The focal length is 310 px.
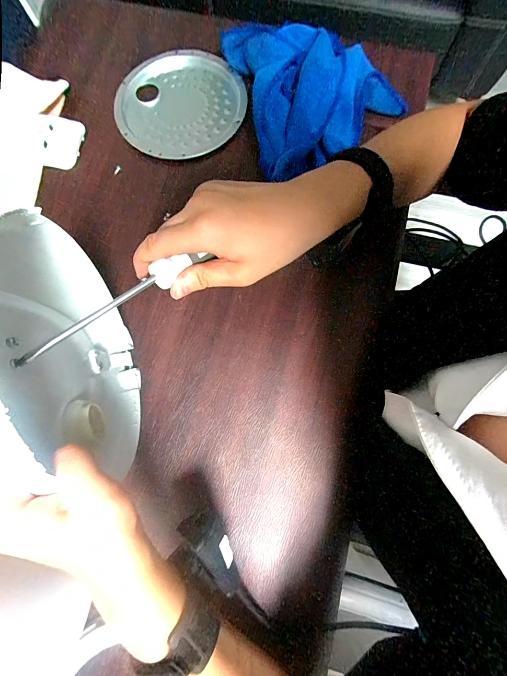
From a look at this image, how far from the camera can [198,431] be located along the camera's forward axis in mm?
339

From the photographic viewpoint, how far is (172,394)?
13.69 inches

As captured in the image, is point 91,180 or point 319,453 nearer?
point 319,453

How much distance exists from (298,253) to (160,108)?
381 millimetres

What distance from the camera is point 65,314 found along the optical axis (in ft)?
0.946

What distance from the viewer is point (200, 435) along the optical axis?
1.108 ft

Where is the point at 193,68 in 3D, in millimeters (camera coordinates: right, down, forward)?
(-89, -397, 452)

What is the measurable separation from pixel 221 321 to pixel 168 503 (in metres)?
0.204

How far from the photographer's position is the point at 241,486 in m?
0.326

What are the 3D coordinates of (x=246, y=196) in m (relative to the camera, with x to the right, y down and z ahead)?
(-0.004, -0.096, 0.207)

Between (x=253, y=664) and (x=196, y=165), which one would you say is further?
(x=196, y=165)

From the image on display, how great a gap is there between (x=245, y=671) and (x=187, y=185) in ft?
1.626

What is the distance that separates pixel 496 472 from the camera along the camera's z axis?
14.1 cm

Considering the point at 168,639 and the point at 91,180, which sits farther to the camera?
the point at 91,180

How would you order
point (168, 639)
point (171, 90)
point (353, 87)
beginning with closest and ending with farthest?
point (168, 639), point (353, 87), point (171, 90)

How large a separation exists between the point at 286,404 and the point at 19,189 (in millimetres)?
455

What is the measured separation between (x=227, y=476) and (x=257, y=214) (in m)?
0.263

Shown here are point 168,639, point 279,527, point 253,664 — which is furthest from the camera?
point 279,527

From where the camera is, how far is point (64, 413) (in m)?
0.218

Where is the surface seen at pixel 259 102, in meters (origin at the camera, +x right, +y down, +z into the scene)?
(0.007, -0.289, 0.376)

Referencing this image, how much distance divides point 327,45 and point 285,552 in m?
0.591

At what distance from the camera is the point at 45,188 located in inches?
16.39

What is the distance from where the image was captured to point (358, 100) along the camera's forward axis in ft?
1.314
